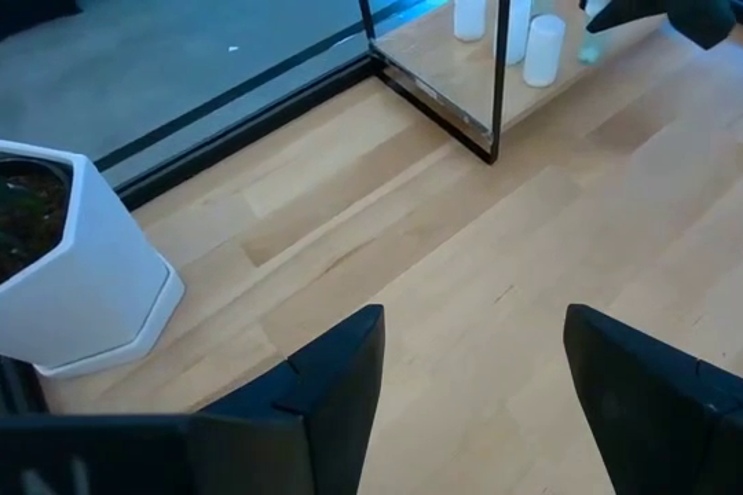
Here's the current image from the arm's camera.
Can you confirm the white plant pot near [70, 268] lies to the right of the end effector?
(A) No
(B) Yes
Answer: A
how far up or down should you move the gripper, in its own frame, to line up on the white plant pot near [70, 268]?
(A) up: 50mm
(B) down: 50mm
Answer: B
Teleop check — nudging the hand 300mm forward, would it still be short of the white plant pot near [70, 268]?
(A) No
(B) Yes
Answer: A
